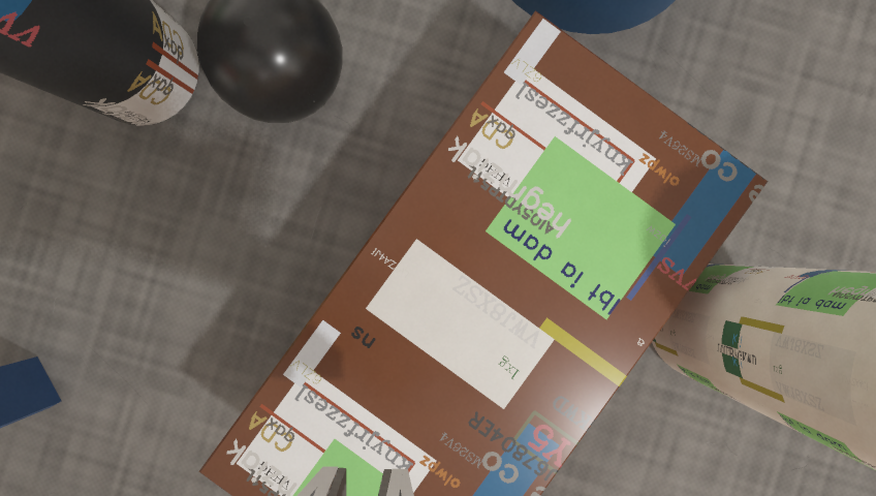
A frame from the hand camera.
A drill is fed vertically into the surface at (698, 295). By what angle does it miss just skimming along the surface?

Around 0°.

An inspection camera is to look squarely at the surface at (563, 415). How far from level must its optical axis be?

Around 90°.

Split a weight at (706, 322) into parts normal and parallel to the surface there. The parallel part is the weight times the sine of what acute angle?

Around 90°.

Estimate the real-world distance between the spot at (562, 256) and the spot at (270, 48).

Around 12.9 cm.

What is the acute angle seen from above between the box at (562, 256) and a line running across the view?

Around 54°.

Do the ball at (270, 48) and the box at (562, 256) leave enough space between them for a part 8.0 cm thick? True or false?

False.

